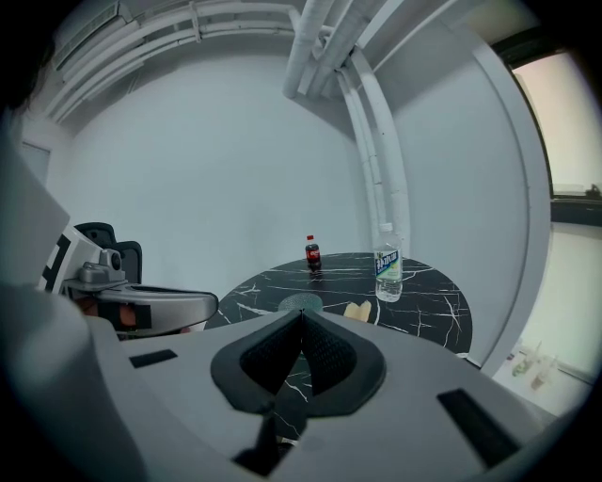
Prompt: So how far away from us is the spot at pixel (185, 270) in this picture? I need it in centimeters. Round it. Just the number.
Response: 82

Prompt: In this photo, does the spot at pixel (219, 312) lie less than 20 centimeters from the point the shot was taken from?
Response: no

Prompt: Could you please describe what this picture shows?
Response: A wide-angle view past a gripper shows a dark, marble-patterned round table holding a small bottle of dark drink with a red cap, a larger clear bottle and a pale yellowish item, with white walls and pipes behind.

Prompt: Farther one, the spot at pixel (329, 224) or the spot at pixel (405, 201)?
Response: spot at pixel (329, 224)

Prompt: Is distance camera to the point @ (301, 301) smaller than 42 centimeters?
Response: yes

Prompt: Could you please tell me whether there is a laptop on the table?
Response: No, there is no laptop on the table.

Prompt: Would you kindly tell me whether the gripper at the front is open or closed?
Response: The gripper looks closed, with the tips of its black fingers meeting.

